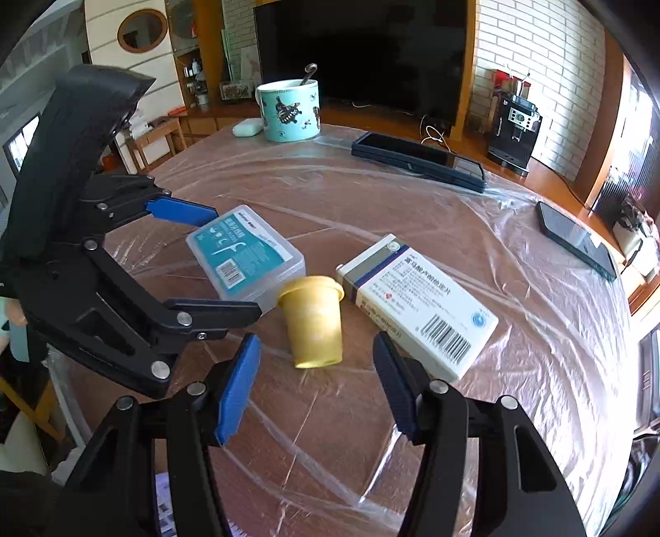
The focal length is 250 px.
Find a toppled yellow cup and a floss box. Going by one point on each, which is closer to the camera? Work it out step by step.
Toppled yellow cup: pixel (314, 322), depth ~ 11.9 cm
Floss box: pixel (243, 252), depth ~ 15.3 cm
Comparison: 11.9 < 15.3
Answer: toppled yellow cup
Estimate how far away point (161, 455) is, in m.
0.098
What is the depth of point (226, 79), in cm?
171.7
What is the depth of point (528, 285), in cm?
15.3
